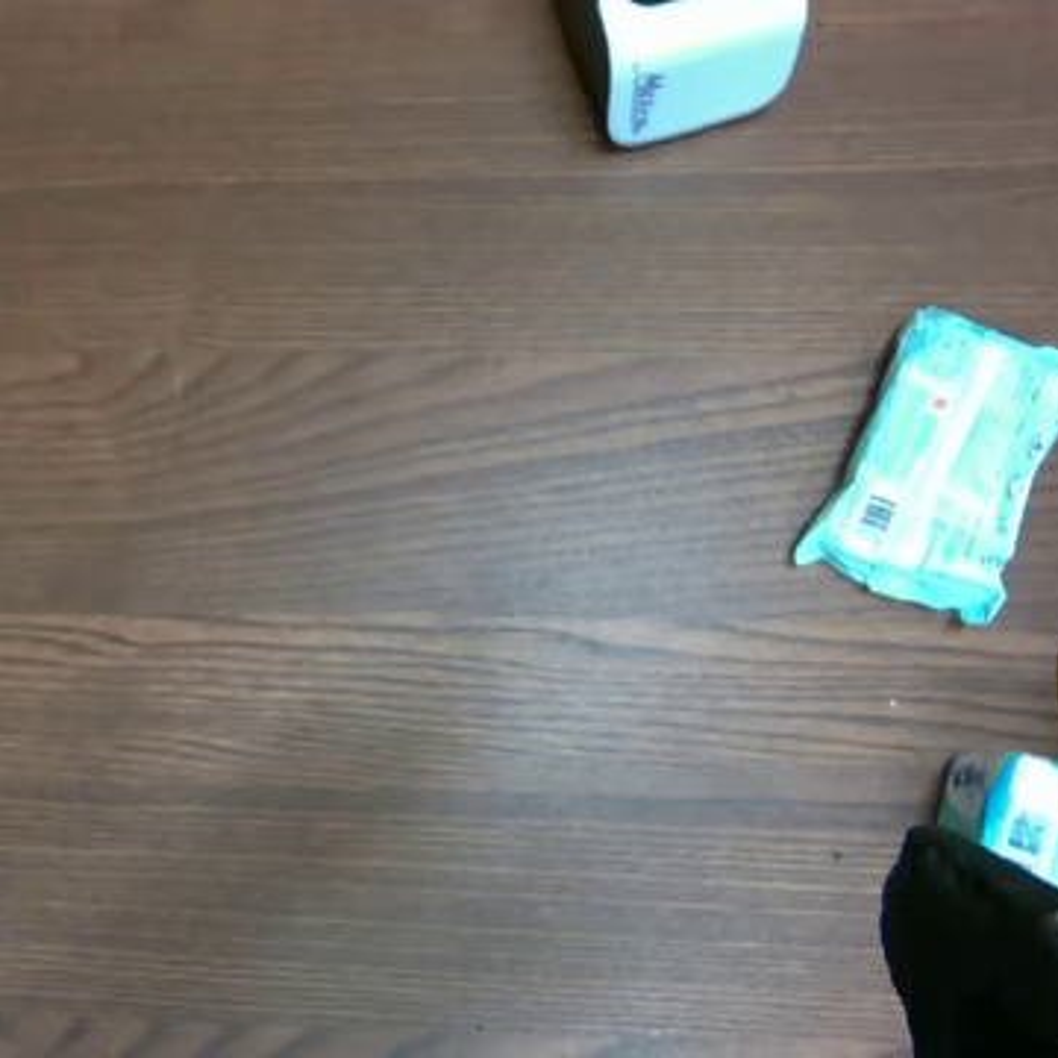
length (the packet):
4.7 in.
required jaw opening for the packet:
2.7 in.
